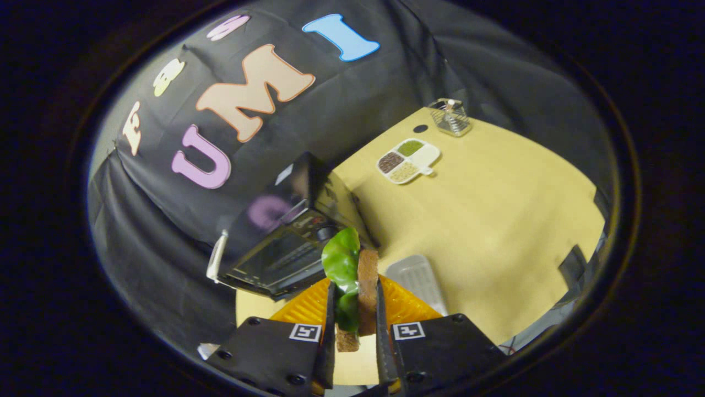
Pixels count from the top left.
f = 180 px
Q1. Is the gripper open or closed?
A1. The gripper is closed around something between its fingers.

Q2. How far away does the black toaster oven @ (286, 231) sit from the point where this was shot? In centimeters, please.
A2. 22.6 cm, roughly.

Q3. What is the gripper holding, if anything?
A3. Brown bread-like pieces with green leaves

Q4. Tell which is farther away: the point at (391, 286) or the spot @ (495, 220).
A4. The spot @ (495, 220), I'd say.

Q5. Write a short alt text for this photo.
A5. A wide-angle view of a gripper over a yellow table with a black oven, in front of a dark cloth decorated with colorful letters.

